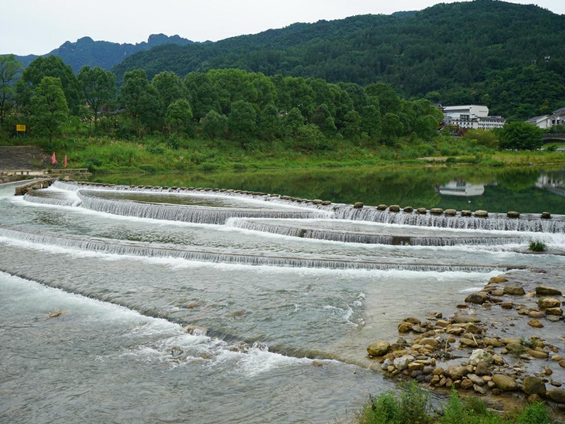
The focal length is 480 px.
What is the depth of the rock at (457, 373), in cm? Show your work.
Endpoints: (444, 372), (467, 372)
Physical size: about 33.9 cm
Apparent size = 467 - 444 = 23 px
Depth = focal length * physical size / apparent size = 480 * 33.9 / 23 = 707.5 cm
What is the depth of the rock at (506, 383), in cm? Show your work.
Endpoints: (492, 380), (518, 386)
Physical size: about 38.9 cm
Apparent size = sqrt((518 - 492)^2 + (386 - 380)^2) = 27 px
Depth = focal length * physical size / apparent size = 480 * 38.9 / 27 = 691.6 cm
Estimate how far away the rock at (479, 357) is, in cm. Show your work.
Endpoints: (468, 358), (492, 358)
Physical size: about 37.8 cm
Apparent size = 492 - 468 = 24 px
Depth = focal length * physical size / apparent size = 480 * 37.8 / 24 = 756.0 cm
